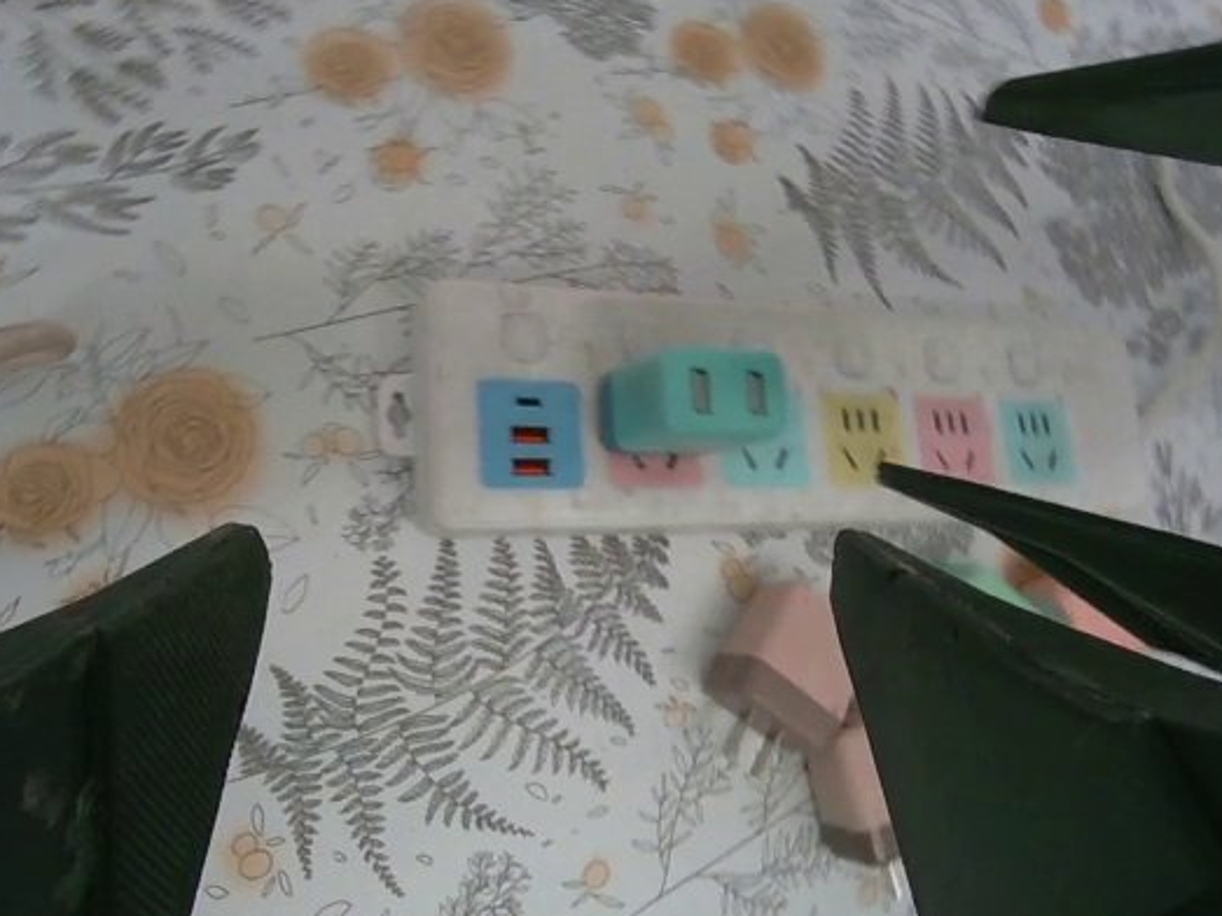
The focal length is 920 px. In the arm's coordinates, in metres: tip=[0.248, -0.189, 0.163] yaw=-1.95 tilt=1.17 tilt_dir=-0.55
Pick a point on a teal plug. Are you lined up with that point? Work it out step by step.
Teal plug: at (699, 400)
Where the gripper would land if it went straight down: (375, 610)
Gap right in the image ≈ 0.072 m
Gap up in the image ≈ 0.054 m
Image right, in the arm's axes = (cos(yaw), sin(yaw)) = (cos(-1.95), sin(-1.95)) = (-0.370, -0.929)
Image up, in the arm's axes = (-sin(yaw), cos(yaw)) = (0.929, -0.370)
Move = gap right · image right + gap up · image up = 0.072 · (-0.370, -0.929) + 0.054 · (0.929, -0.370) = (0.024, -0.087) m
Target = tip + move = (0.248, -0.189) + (0.024, -0.087) = (0.272, -0.276) m
Distance to move = √(0.024² + (-0.087)²) = 0.090 m
Lined up (within 0.02 m)? 0.090 ≥ 0.02, so no
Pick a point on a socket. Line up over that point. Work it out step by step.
Socket: at (571, 323)
Where the gripper would land if it went straight down: (375, 610)
Gap right in the image ≈ 0.052 m
Gap up in the image ≈ 0.089 m
Image right, in the arm's axes = (cos(yaw), sin(yaw)) = (cos(-1.95), sin(-1.95)) = (-0.370, -0.929)
Image up, in the arm's axes = (-sin(yaw), cos(yaw)) = (0.929, -0.370)
Move = gap right · image right + gap up · image up = 0.052 · (-0.370, -0.929) + 0.089 · (0.929, -0.370) = (0.063, -0.081) m
Target = tip + move = (0.248, -0.189) + (0.063, -0.081) = (0.311, -0.270) m
Distance to move = √(0.063² + (-0.081)²) = 0.103 m
Lined up already (within 0.02 m)? 0.103 ≥ 0.02, so no
